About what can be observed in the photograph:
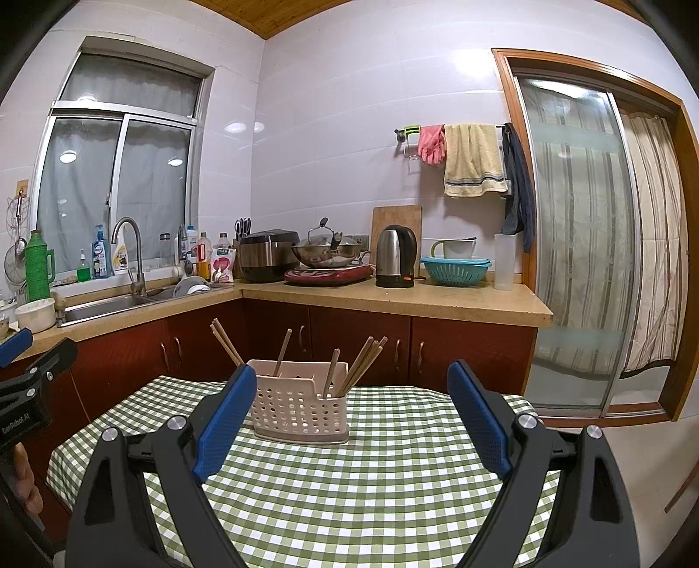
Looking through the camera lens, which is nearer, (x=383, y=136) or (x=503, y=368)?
(x=503, y=368)

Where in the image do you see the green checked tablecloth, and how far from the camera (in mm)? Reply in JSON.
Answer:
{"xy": [371, 472], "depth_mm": 366}

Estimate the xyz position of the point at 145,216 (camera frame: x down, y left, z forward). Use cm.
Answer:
(-47.4, 123.3, 120.5)

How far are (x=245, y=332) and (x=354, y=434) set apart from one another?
2.634 feet

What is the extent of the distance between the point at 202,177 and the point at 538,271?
6.306 ft

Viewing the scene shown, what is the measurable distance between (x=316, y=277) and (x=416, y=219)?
0.568m

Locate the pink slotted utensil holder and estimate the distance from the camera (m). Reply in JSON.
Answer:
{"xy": [302, 409], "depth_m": 0.424}

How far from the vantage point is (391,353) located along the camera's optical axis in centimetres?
81.2

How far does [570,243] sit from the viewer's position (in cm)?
109.8

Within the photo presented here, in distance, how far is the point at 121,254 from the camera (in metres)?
1.001

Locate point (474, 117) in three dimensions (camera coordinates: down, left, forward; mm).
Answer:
(-870, -604, 1002)

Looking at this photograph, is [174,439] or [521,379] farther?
[521,379]

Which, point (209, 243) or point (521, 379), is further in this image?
point (209, 243)

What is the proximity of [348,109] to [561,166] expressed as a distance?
1.278 m

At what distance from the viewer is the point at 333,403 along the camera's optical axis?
423 millimetres

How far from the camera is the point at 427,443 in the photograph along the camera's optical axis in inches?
16.75

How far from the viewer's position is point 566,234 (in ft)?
3.616

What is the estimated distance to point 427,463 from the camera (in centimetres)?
37.4

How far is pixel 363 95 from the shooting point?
4.051ft
